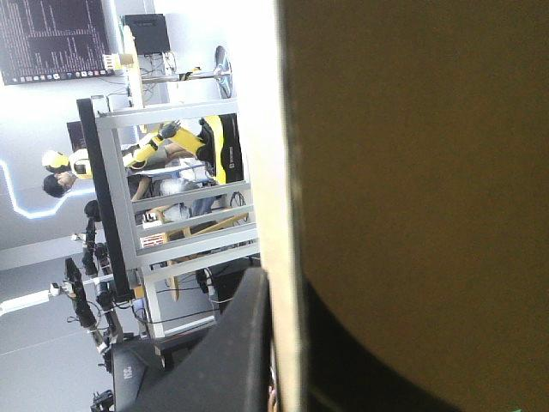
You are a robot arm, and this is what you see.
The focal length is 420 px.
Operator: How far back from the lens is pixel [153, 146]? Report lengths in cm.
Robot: roughly 441.4 centimeters
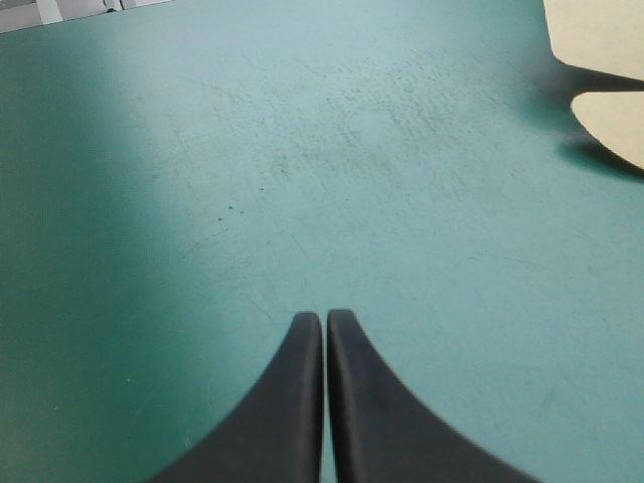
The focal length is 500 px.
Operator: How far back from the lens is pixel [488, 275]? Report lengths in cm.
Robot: roughly 33.6 centimeters
